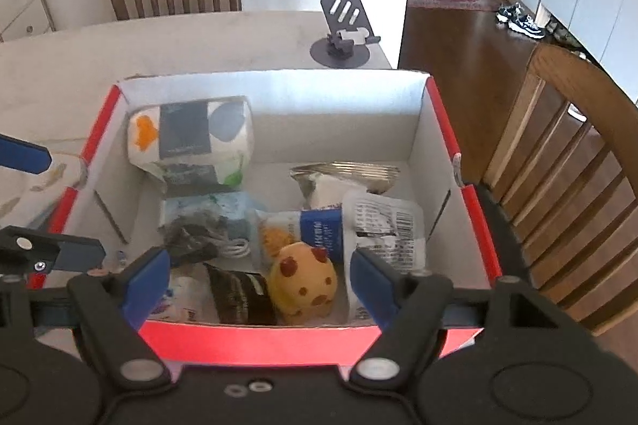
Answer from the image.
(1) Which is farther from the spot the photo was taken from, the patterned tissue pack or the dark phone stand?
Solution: dark phone stand
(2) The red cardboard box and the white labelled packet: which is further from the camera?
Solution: white labelled packet
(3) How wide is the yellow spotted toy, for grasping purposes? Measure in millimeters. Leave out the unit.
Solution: 47
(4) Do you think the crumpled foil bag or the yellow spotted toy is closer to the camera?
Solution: yellow spotted toy
